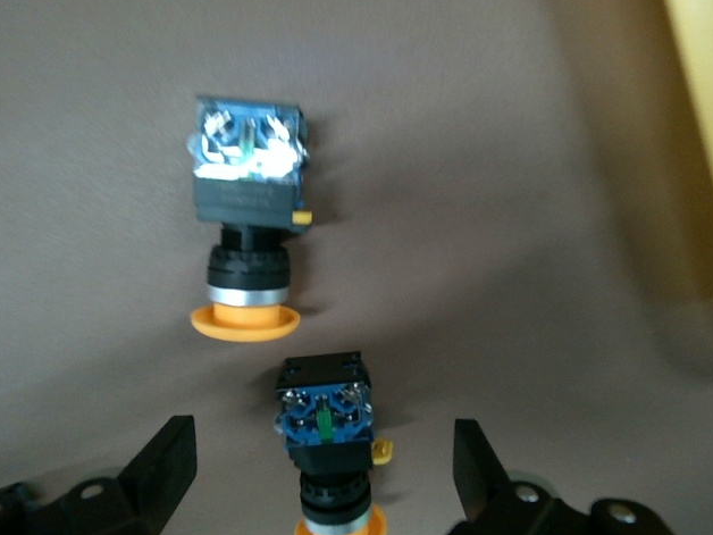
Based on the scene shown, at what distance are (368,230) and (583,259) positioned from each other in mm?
88

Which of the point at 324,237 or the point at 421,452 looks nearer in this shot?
the point at 324,237

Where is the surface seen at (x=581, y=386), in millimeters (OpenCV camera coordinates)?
(98, 52, 190)

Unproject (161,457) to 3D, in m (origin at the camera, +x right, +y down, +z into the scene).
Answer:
(-0.055, 0.054, 0.123)

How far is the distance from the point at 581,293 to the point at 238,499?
17.6cm

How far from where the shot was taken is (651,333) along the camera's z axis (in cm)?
18.4

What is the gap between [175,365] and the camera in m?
0.18

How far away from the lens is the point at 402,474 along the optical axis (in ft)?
0.65

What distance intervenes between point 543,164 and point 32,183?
0.20m

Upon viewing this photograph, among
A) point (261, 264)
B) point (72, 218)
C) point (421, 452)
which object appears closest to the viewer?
point (261, 264)

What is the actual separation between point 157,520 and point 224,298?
0.07 m

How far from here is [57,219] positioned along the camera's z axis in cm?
17.2

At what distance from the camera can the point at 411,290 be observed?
7.10 inches

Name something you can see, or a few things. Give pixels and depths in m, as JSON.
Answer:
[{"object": "yellow button", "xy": [325, 432], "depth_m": 0.157}]

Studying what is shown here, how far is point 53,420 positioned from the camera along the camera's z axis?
190 mm

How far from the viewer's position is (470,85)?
16.4 centimetres

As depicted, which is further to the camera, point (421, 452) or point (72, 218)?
point (421, 452)

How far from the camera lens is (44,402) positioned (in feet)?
0.62
